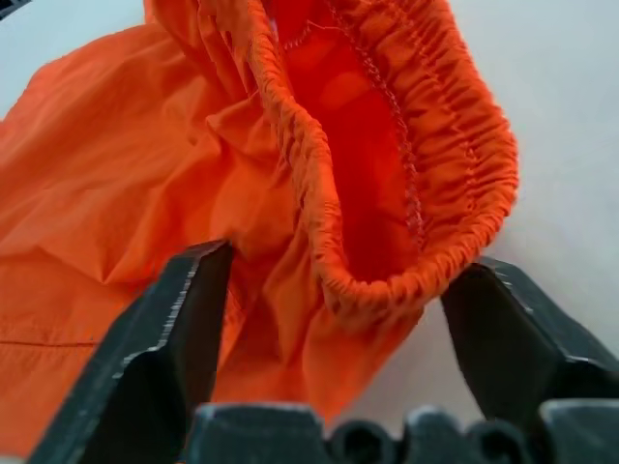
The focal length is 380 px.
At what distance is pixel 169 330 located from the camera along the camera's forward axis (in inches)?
2.37

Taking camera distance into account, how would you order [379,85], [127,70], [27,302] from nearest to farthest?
[379,85] < [27,302] < [127,70]

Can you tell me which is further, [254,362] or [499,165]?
[254,362]

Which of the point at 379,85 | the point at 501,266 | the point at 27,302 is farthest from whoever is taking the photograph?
the point at 27,302

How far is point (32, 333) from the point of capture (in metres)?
0.135

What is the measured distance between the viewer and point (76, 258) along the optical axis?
0.134m

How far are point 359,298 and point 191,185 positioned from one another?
0.088 metres

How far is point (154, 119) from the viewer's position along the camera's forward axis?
0.596 ft

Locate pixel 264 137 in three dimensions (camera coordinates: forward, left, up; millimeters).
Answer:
(116, 12, 28)

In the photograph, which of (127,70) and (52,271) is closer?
(52,271)

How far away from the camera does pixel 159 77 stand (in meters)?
0.190

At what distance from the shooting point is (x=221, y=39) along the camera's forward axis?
0.408 feet

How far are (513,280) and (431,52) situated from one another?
56 mm

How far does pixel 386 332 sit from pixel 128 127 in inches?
6.49

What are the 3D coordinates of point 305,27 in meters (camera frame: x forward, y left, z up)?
(0.120, 0.000, 0.064)

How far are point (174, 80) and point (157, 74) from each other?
0.037 ft

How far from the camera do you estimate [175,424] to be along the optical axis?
0.216 ft

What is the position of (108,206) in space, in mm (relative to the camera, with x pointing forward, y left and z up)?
(141, 73, 9)

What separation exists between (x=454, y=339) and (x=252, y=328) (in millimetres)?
52

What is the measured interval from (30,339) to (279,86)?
12.7cm

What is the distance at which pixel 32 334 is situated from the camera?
135 millimetres

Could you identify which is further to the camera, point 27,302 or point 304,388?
point 27,302

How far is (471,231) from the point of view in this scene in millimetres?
73
